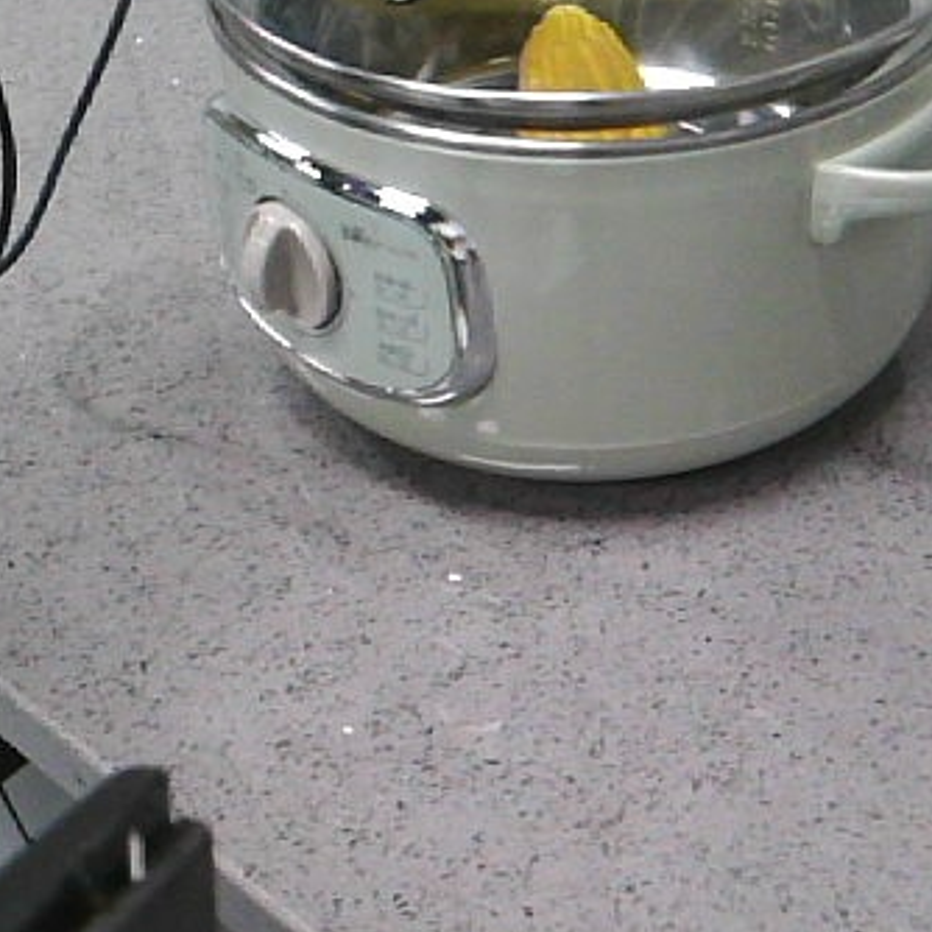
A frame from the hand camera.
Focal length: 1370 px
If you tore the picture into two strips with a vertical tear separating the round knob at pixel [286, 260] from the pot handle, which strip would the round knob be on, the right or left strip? left
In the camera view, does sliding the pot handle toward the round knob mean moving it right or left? left
